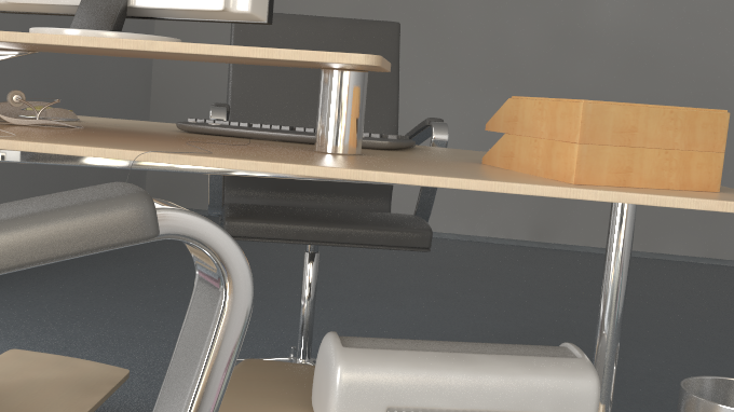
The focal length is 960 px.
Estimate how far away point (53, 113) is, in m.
2.081
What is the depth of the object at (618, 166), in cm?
148.4
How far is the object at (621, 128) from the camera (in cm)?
147.7
